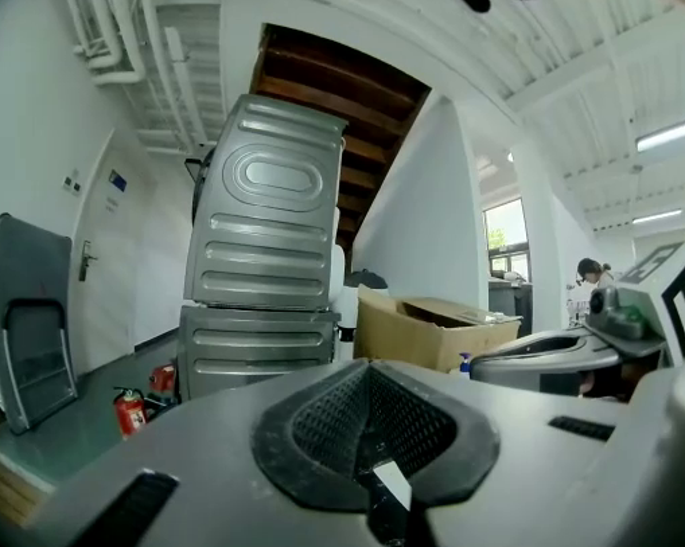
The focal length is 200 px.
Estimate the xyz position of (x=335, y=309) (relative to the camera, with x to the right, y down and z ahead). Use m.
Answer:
(-0.048, 0.250, 1.389)

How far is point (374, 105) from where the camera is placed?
127.6 cm

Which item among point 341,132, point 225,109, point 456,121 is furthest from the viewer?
point 225,109

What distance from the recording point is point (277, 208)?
2.141 ft

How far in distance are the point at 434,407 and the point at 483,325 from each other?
2.280ft

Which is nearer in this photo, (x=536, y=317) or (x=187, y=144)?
(x=536, y=317)

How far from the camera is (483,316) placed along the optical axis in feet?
2.445

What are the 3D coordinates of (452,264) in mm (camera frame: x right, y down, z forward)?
(654, -52, 1101)

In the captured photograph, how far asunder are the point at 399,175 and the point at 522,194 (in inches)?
44.17

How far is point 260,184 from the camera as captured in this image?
632mm

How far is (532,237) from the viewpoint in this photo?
1.221m

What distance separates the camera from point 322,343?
68.0 cm

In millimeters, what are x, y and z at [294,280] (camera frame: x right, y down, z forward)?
(-158, 22, 660)

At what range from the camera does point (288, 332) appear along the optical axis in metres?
0.642

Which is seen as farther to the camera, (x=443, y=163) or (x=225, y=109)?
(x=225, y=109)

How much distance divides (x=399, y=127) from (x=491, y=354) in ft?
6.046

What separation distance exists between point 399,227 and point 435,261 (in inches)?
20.47

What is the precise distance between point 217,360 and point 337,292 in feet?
1.509

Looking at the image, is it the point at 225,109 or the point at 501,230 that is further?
the point at 501,230

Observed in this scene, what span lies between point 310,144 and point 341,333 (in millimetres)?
1118

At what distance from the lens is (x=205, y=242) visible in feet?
1.849

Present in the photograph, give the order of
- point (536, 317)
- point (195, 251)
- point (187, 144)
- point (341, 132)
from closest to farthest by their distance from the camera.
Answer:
1. point (195, 251)
2. point (341, 132)
3. point (536, 317)
4. point (187, 144)

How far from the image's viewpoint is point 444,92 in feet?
3.304
